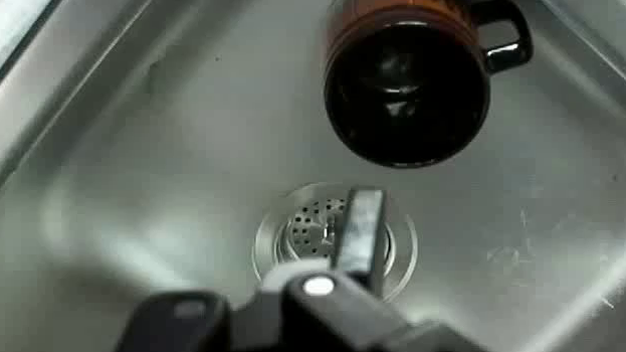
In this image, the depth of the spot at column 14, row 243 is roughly 46.8 cm.
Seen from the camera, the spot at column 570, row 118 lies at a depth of 51.6 cm.
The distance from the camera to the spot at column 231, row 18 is 48.0 cm.
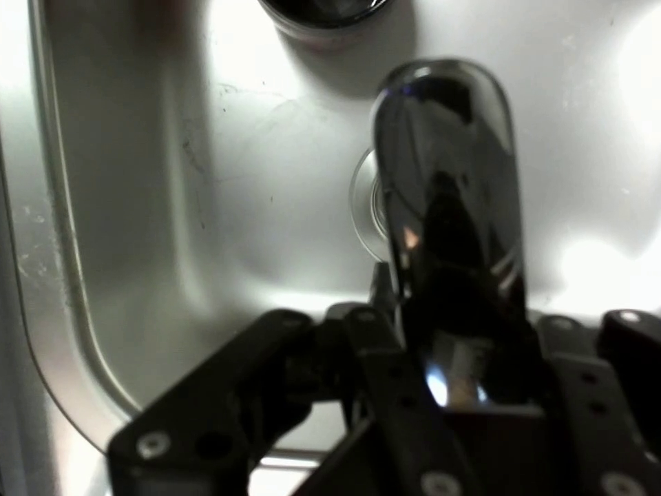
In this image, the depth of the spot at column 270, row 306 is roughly 41.6 cm.
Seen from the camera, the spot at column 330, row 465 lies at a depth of 8.3 cm.
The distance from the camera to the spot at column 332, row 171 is 39.7 cm.
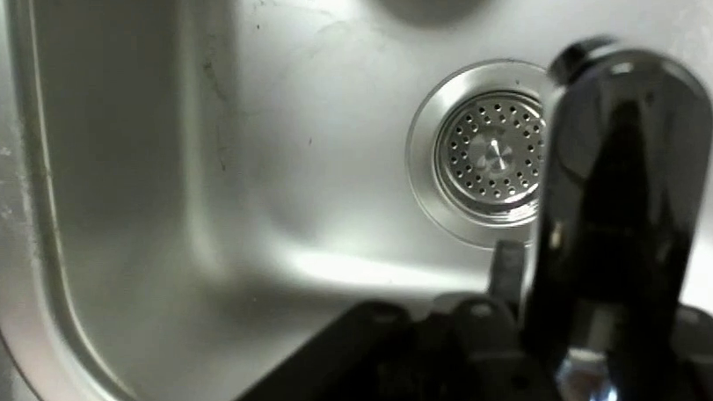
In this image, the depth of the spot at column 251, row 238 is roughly 43.1 cm.
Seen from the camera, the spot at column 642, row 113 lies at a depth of 11.9 cm.
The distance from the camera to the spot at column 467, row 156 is 41.7 cm.
